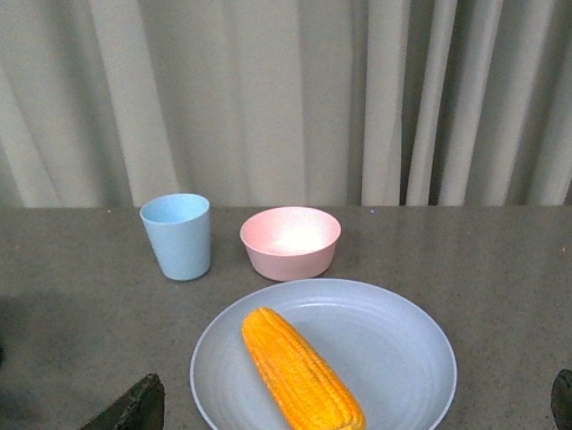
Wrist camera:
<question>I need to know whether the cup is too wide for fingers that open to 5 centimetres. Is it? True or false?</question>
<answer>True</answer>
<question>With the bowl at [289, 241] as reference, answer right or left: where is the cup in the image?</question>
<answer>Left</answer>
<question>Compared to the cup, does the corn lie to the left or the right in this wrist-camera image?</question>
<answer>Right</answer>
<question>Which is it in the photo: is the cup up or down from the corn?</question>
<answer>Up</answer>
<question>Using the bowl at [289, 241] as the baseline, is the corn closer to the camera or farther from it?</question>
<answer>Closer</answer>
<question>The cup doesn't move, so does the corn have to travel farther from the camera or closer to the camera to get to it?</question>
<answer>Farther</answer>
